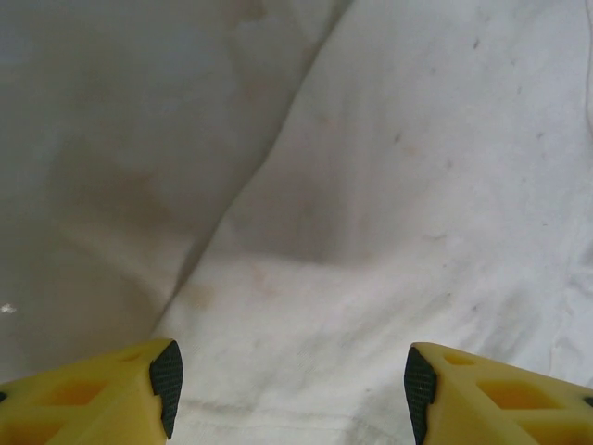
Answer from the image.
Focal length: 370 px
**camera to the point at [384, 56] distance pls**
roughly 10.0 cm

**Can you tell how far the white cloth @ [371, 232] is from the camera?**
roughly 11.7 cm

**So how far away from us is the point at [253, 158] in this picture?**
roughly 9.5 cm

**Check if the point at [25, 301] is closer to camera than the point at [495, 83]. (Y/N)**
Y

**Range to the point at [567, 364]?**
roughly 19.4 cm

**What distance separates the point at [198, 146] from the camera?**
roughly 8.9 cm

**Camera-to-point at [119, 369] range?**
roughly 7.3 cm

